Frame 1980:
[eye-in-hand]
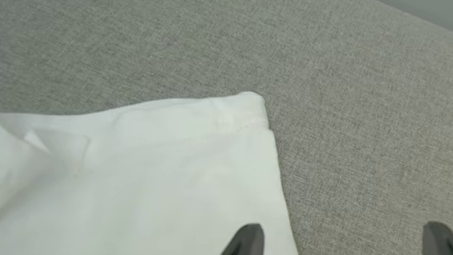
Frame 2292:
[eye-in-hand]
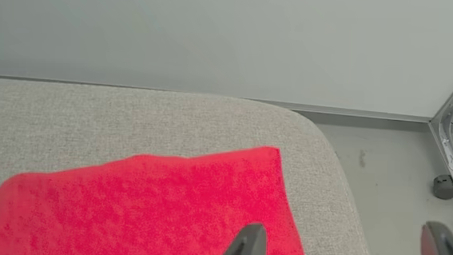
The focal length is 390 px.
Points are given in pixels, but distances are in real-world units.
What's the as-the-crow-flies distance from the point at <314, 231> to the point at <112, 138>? About 18.5 centimeters
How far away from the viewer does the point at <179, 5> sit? About 66.0 centimeters
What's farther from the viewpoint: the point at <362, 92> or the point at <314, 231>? The point at <362, 92>
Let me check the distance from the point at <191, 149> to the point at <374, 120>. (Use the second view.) About 68.9 centimeters
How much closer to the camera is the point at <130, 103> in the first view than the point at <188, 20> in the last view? 45.9 centimeters
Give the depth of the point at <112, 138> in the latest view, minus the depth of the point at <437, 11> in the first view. -18.0 centimeters
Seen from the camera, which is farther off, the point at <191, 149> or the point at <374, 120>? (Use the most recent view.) The point at <374, 120>
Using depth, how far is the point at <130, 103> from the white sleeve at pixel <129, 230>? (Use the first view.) About 7.2 centimeters
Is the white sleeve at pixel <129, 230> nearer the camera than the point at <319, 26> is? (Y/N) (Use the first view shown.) Y
